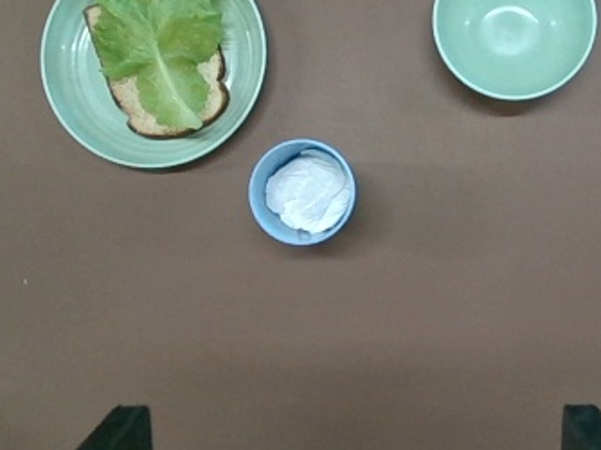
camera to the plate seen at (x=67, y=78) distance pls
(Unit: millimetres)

642 mm, roughly.

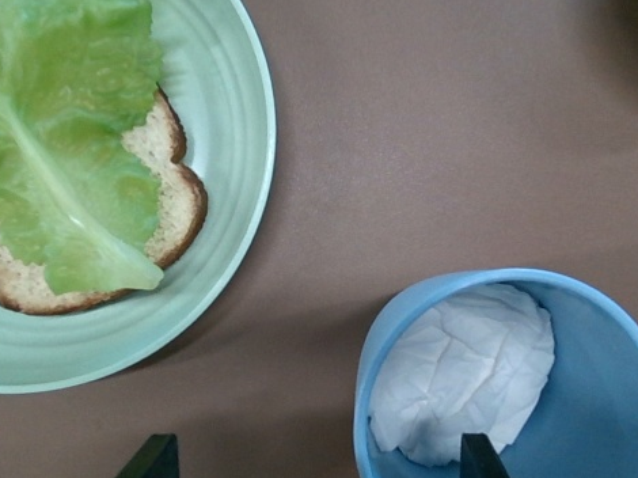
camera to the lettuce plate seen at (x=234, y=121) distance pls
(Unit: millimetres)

217 mm, roughly.

